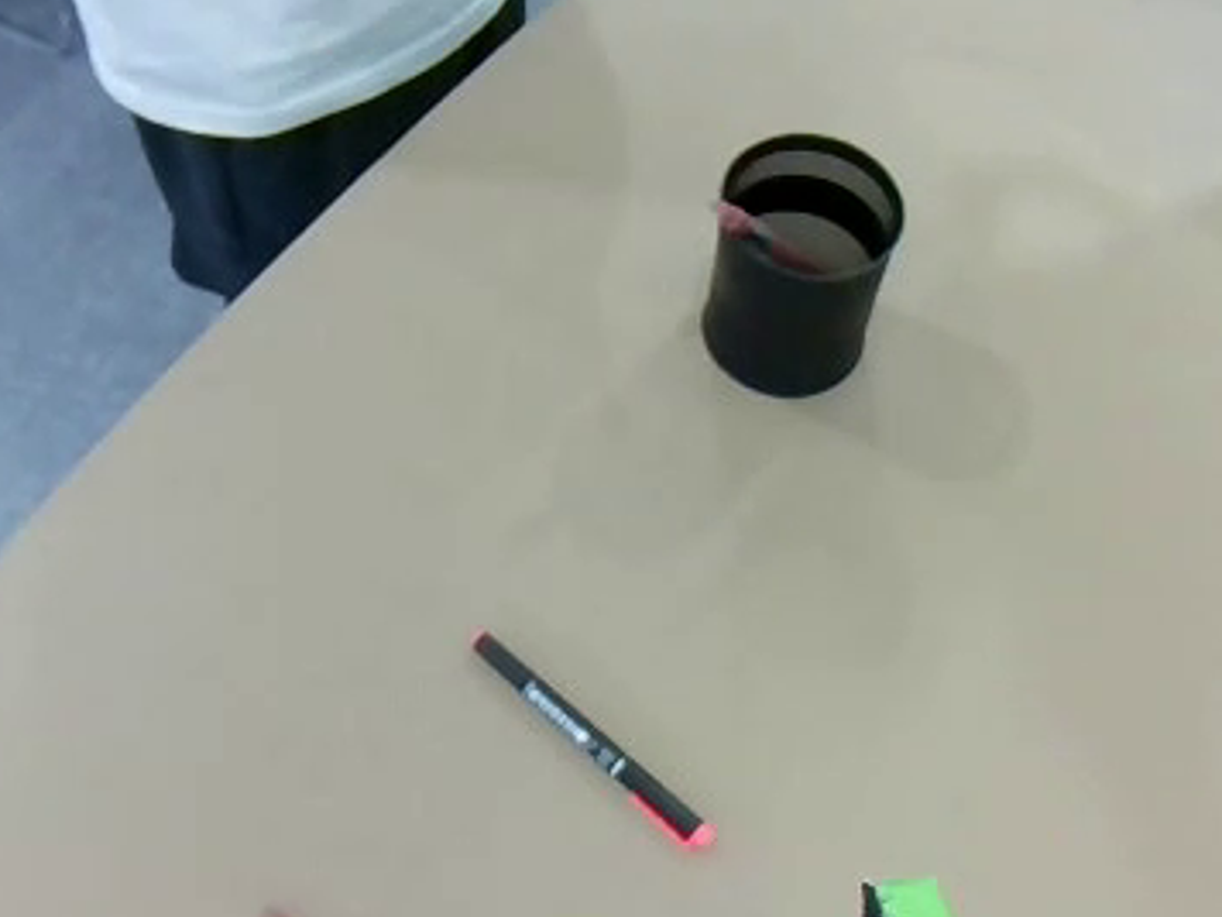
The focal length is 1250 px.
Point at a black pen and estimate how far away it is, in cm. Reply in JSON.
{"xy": [571, 722], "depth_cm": 53.2}
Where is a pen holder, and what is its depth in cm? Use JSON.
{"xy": [808, 200], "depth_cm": 55.5}
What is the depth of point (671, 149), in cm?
65.7
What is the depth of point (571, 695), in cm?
54.6
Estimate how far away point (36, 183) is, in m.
1.901
